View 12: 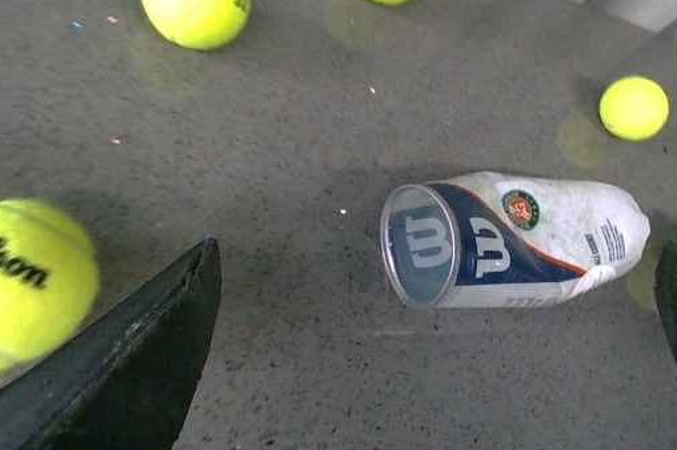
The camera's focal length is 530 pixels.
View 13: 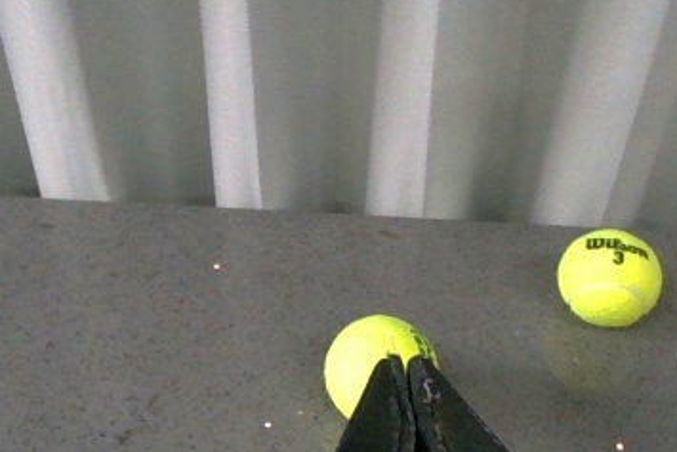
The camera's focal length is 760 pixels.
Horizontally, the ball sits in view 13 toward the right.
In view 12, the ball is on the left.
